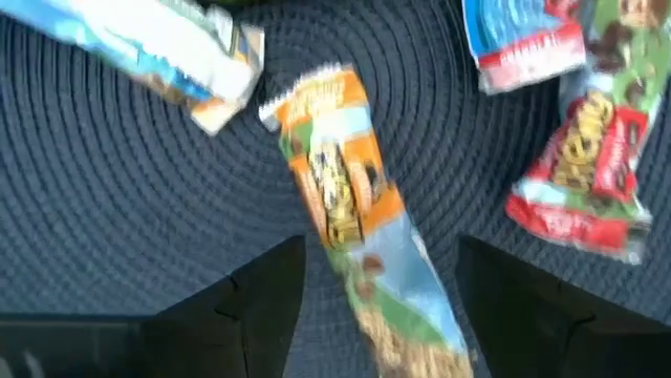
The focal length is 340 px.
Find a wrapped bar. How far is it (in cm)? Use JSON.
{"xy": [356, 226], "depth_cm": 10.3}
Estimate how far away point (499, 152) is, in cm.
13.0
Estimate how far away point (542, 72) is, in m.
0.107
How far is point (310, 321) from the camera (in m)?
0.133
